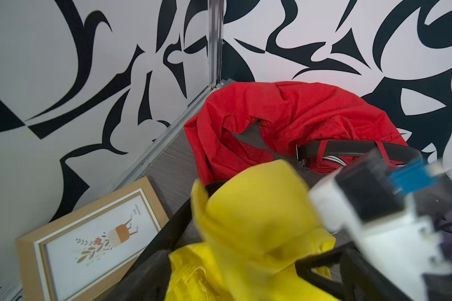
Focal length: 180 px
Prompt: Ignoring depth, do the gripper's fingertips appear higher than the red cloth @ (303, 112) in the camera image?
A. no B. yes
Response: A

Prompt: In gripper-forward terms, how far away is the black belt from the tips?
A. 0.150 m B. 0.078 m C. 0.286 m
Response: C

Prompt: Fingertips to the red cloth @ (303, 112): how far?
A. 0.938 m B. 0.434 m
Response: B

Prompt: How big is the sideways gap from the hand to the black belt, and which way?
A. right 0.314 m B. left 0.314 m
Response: A

